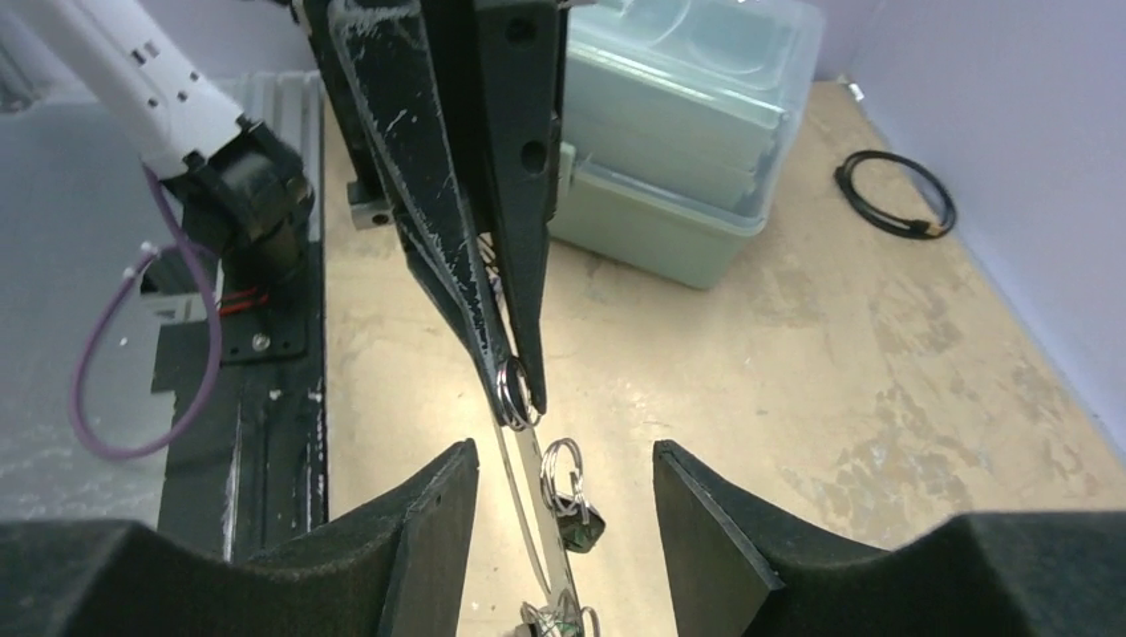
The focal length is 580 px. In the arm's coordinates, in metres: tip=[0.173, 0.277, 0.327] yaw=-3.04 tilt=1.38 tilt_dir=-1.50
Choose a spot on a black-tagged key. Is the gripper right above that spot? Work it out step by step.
Black-tagged key: at (580, 534)
Where the gripper would land: (511, 597)
Error right in the picture ≈ 0.011 m
Error up in the picture ≈ -0.014 m (measured in the arm's xy plane; from this camera angle, the point appears above the landing spot)
Picture right, in the arm's axes = (cos(yaw), sin(yaw)) = (cos(-3.04), sin(-3.04)) = (-0.995, -0.101)
Picture up, in the arm's axes = (-sin(yaw), cos(yaw)) = (0.101, -0.995)
Move = error right * picture right + error up * picture up = 0.011 * (-0.995, -0.101) + (-0.014) * (0.101, -0.995) = (-0.012, 0.013) m
New position = tip + move = (0.173, 0.277) + (-0.012, 0.013) = (0.161, 0.290) m
Length of the move = sqrt((-0.012)^2 + 0.013^2) = 0.018 m
Lined up (within 0.02 m)? 0.018 < 0.02, so yes
